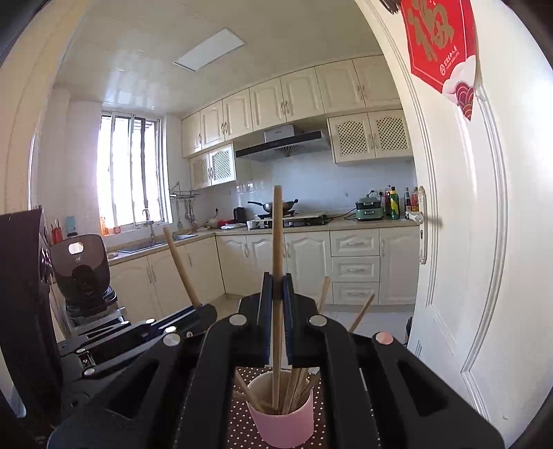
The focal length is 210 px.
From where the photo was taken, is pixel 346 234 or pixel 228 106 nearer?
pixel 346 234

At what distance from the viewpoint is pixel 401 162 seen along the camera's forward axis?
1.650 metres

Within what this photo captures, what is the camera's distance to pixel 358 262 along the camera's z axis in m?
1.537

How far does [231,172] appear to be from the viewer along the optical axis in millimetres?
2228

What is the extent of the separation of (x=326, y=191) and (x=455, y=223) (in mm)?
1734

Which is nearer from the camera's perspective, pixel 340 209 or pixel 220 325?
pixel 220 325

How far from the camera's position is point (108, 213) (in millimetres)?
1607

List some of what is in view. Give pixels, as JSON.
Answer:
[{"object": "pink cup", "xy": [283, 425]}, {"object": "black appliance", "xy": [83, 269]}, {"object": "upright chopstick", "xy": [277, 235]}]

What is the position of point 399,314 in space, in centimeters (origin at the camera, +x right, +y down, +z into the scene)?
(96.7, 69.3, 136.1)

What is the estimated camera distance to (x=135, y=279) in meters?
1.286

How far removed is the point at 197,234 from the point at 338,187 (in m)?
1.475

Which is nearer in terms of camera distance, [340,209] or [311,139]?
[311,139]

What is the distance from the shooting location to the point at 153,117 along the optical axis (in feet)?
6.667

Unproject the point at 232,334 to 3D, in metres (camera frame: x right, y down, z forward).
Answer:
(-0.015, 0.038, 0.067)

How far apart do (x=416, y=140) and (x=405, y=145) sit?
121.0cm

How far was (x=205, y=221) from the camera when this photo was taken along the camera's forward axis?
2686mm

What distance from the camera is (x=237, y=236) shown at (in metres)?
2.001

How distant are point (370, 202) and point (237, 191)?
1551mm
